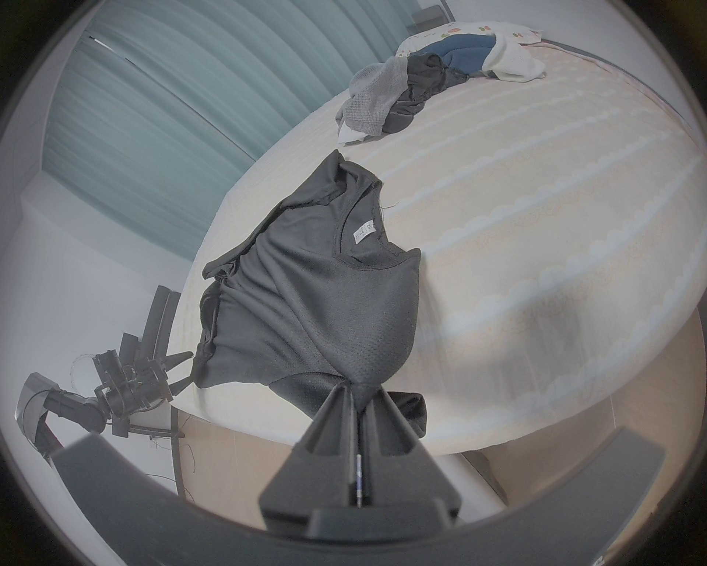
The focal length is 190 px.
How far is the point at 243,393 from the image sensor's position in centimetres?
24.3

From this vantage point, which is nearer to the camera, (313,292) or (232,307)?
(313,292)

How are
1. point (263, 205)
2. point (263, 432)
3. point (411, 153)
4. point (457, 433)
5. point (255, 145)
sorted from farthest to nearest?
point (255, 145), point (263, 205), point (411, 153), point (263, 432), point (457, 433)

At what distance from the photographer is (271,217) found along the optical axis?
14.65 inches

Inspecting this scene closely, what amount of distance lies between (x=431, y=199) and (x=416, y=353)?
0.166 meters

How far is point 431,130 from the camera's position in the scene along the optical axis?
24.6 cm

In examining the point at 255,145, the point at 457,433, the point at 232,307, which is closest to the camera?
the point at 457,433

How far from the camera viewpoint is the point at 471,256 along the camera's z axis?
0.150 meters

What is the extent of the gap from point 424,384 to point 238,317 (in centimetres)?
32.0

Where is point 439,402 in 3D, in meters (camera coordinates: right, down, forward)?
(0.065, 0.089, 0.122)

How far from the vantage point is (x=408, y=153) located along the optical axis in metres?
0.251

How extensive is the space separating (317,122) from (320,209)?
0.682 m

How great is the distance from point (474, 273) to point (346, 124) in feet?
1.218

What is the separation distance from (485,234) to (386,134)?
29.3cm

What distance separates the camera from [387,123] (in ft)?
0.931

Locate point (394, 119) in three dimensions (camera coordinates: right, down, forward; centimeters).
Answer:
(7.6, -29.8, 27.6)

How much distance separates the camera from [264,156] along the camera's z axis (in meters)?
1.004

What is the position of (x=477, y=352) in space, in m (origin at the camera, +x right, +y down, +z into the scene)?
(0.092, 0.051, 0.121)

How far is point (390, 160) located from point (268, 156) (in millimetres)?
985

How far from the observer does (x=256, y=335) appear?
0.260 m

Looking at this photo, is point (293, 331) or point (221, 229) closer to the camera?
point (293, 331)

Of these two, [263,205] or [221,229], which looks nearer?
[263,205]

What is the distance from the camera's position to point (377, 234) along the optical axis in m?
0.214
